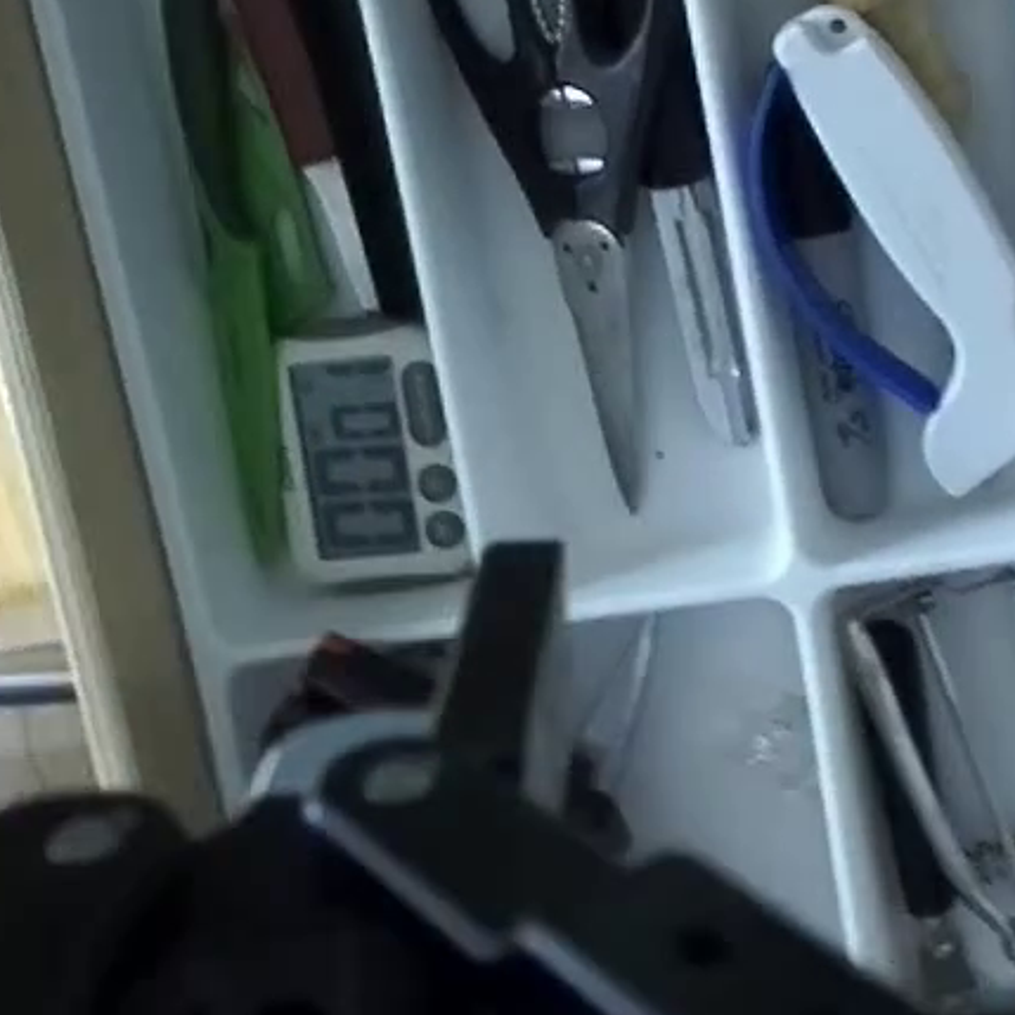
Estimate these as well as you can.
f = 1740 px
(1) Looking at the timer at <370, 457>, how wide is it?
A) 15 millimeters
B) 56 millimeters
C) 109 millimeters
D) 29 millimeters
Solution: B
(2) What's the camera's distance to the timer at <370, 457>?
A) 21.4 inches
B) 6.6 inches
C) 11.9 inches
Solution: A
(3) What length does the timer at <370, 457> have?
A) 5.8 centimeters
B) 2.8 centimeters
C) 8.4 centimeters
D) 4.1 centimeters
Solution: C
